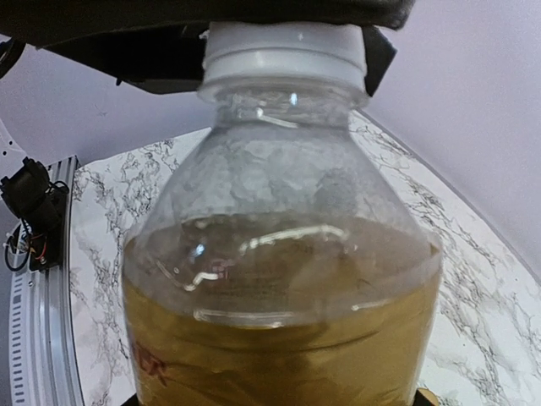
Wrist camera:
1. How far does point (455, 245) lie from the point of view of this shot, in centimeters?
Roughly 41.5 cm from the viewpoint.
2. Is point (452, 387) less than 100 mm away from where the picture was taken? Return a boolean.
false
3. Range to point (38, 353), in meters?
It's 0.286 m away.
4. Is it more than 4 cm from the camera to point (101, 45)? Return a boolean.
true
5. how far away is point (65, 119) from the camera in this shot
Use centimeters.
I'd say 53.2 cm.
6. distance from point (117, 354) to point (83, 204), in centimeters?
Somewhere around 31.1 cm.
